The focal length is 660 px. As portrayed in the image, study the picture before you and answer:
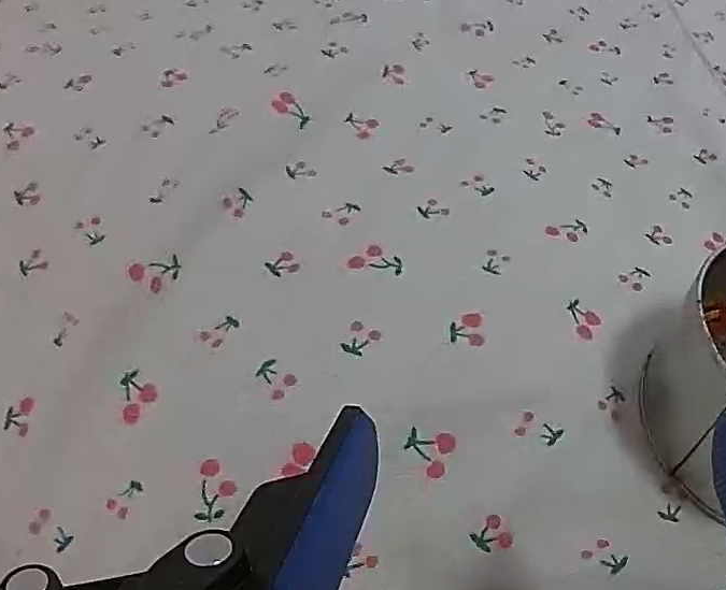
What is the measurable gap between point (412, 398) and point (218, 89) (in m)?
0.17

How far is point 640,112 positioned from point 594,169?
0.206 ft

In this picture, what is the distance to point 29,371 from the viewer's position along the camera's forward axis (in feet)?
0.66

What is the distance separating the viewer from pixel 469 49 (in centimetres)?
33.3

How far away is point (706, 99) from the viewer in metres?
0.33

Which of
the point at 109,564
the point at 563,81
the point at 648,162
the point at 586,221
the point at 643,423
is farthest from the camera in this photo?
the point at 563,81

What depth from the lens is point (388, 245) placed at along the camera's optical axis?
0.24 m

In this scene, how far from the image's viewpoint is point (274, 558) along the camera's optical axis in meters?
0.08

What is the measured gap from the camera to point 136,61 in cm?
29.3

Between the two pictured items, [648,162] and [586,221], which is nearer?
[586,221]

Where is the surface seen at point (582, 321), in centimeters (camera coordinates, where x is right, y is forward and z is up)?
(7.8, 22.7, -1.0)

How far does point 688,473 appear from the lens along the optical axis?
0.604 ft

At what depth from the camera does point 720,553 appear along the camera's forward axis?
6.85 inches

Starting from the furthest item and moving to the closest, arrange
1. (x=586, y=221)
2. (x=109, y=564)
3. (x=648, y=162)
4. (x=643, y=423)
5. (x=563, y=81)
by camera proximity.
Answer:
(x=563, y=81) → (x=648, y=162) → (x=586, y=221) → (x=643, y=423) → (x=109, y=564)

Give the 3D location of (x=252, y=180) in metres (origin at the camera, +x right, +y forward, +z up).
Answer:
(-0.044, 0.256, 0.044)

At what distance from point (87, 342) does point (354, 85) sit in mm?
170

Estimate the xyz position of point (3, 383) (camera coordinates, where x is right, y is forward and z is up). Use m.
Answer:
(-0.122, 0.197, -0.030)

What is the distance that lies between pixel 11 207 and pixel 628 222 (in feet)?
0.83

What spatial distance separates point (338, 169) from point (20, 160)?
13.6 cm

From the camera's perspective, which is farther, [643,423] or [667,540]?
[643,423]

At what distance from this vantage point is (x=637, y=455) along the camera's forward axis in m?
0.20

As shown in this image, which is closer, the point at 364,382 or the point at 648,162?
the point at 364,382

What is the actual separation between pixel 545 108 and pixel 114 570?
0.27m
